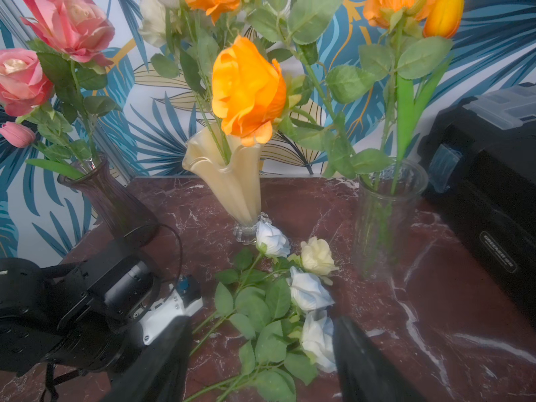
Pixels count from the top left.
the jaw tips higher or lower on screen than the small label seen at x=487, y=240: lower
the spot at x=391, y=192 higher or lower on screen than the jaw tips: higher
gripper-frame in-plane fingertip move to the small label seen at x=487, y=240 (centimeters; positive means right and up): (34.9, -12.2)
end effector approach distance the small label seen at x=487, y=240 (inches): 8.8
